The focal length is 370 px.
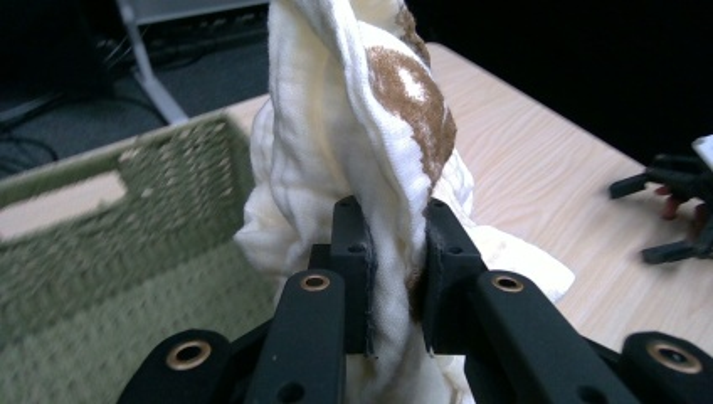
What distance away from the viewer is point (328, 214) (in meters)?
0.111

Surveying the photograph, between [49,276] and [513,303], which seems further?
[49,276]

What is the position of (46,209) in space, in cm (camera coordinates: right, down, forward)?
(-30.3, 0.7, 35.3)

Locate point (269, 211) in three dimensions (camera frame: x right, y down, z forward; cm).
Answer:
(-3.3, 0.3, 14.0)

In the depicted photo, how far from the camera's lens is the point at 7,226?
33.6cm

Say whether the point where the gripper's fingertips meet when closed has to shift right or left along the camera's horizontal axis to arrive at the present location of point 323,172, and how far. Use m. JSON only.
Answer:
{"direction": "left", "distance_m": 0.019}

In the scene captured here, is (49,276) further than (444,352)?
Yes

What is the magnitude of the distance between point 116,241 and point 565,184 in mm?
511

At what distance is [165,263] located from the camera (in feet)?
1.085

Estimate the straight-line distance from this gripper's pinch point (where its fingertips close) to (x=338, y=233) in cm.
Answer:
3.1

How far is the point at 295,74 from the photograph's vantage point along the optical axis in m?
0.098

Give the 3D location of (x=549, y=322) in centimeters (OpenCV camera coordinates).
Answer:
(3.2, 2.0, 6.1)

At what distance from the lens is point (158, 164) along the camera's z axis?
28.9 centimetres

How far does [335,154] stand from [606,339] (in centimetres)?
36.7

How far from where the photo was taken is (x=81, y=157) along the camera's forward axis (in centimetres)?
24.8

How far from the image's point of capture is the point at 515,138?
0.525m

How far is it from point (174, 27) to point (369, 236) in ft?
6.901

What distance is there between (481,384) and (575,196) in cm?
46.9

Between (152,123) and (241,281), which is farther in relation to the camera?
(152,123)

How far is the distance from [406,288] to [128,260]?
324mm

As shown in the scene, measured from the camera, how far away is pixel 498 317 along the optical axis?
6.2 cm

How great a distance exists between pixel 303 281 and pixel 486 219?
0.380 metres

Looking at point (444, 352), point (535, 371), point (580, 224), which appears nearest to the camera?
point (535, 371)

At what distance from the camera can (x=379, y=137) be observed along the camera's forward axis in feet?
0.276

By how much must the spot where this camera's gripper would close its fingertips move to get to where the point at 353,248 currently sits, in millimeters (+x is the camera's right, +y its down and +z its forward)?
(-10, 3, -32)

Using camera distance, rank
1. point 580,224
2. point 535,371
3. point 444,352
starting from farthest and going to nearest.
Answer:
point 580,224 → point 444,352 → point 535,371

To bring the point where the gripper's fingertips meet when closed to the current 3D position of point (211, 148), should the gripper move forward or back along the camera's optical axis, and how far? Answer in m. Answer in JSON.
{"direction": "forward", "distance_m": 0.199}
